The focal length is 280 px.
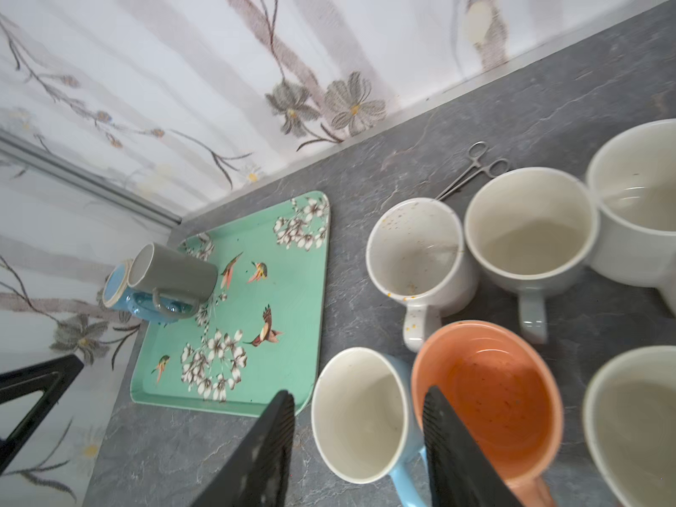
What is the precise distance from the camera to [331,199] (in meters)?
0.466

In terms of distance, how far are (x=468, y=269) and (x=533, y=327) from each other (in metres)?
0.063

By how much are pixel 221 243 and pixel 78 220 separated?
33.9 centimetres

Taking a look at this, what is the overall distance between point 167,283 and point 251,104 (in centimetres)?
31.6

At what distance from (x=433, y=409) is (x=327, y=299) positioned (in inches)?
12.61

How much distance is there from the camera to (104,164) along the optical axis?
647mm

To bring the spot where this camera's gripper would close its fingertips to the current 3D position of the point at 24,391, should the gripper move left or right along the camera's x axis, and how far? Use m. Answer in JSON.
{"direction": "left", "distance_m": 0.259}

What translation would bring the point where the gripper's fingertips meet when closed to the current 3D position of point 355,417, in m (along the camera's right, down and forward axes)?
(0.012, 0.088, 0.162)

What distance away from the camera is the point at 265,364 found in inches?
16.45

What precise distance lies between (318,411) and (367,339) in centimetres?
12.0

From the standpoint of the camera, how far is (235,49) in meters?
0.419

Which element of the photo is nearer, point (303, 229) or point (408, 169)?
point (408, 169)

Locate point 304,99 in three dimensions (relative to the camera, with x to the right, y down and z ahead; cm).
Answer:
(-5.4, -24.2, 47.6)

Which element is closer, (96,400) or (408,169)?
(408,169)

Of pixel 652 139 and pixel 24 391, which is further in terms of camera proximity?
pixel 24 391

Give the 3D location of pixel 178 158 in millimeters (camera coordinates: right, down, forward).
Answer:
(-332, -189, 619)

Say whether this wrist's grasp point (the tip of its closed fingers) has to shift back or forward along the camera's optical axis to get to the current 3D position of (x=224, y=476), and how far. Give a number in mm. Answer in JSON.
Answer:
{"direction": "back", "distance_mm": 34}

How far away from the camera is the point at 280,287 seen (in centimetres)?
45.6

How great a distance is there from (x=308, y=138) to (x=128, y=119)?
327mm

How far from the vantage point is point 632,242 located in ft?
0.572

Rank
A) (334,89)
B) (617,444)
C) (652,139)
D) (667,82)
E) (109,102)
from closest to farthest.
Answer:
(652,139)
(617,444)
(667,82)
(334,89)
(109,102)

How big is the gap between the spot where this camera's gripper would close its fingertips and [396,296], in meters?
0.152

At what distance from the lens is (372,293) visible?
36.2 cm

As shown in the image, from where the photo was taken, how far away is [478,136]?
1.153 ft

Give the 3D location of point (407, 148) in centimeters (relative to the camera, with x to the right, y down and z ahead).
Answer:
(10.4, -14.5, 41.1)

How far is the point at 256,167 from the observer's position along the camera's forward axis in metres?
0.624

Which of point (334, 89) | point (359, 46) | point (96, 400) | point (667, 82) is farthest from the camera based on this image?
point (96, 400)
